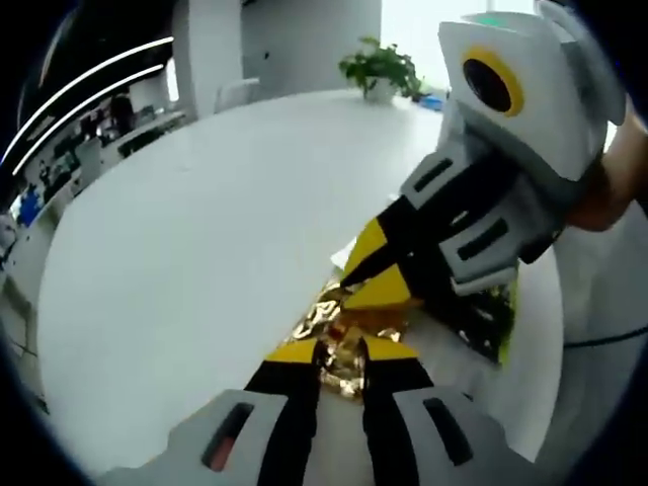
<question>Work out how far the spot at pixel (180,293) is from the camera's viewpoint. (Unit: centimeters)</question>
<answer>about 14.3cm</answer>
<question>camera distance: the spot at pixel (333,370) less than the potted plant seen at (380,69)?</question>
<answer>yes</answer>
<question>Quick one: depth of the white table seen at (192,253) (centimeters)?</question>
<answer>about 17.4cm</answer>
<question>Estimate depth: the crinkled gold foil packet seen at (339,349). (Unit: centimeters)</question>
<answer>about 11.5cm</answer>
<question>Is the spot at pixel (217,148) further away from the camera than the spot at pixel (300,220)?</question>
<answer>yes</answer>
<question>Determine whether the spot at pixel (382,247) or the spot at pixel (207,148) is closer to the camera.</question>
<answer>the spot at pixel (382,247)</answer>
<question>What is the true 3D distance from the potted plant seen at (380,69) to the crinkled gold foil packet seen at (339,349) (centimeters)?</question>
<answer>about 97.0cm</answer>
